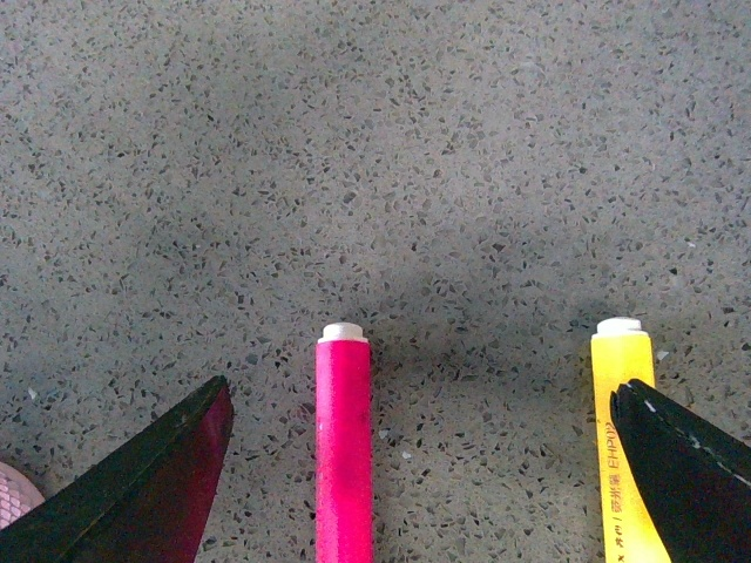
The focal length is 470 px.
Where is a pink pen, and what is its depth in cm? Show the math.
Pixel: (343, 351)
Opposite edges: (317, 443), (370, 442)
Apparent span = sqrt((370 - 317)^2 + (443 - 442)^2) = 53 px
Physical span: about 1.4 cm
Distance from the camera = focal length * physical span / apparent span = 470 * 1.4 / 53 = 12.4 cm
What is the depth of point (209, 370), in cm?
14.6
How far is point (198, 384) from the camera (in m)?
0.145
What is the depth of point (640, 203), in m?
0.143
